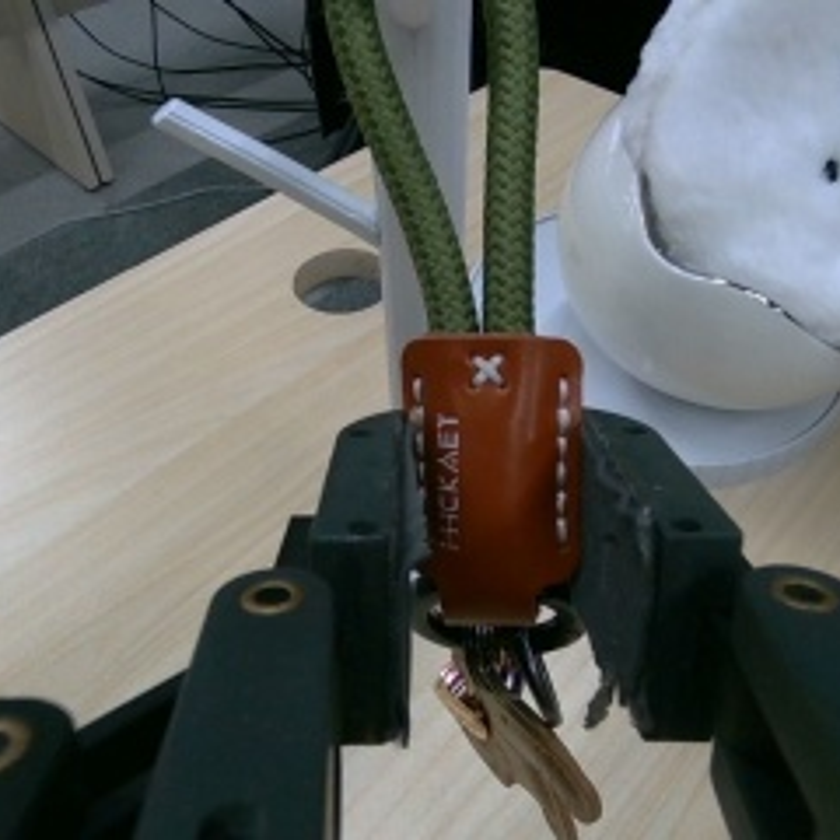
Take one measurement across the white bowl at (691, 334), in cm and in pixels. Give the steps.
True span ≈ 10.8 cm
Opposite edges: (567, 189), (792, 404)
Span in the image = sqrt((792 - 567)^2 + (404 - 189)^2) = 311 px
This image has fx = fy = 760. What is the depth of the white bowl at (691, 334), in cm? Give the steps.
Distance = focal length * true span / span in the image = 760 * 10.8 / 311 = 26.4 cm
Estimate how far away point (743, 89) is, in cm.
22.0
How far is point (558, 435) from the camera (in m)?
0.088
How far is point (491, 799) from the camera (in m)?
0.219
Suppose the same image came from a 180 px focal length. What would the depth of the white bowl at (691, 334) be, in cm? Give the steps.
Distance = focal length * true span / span in the image = 180 * 10.8 / 311 = 6.3 cm
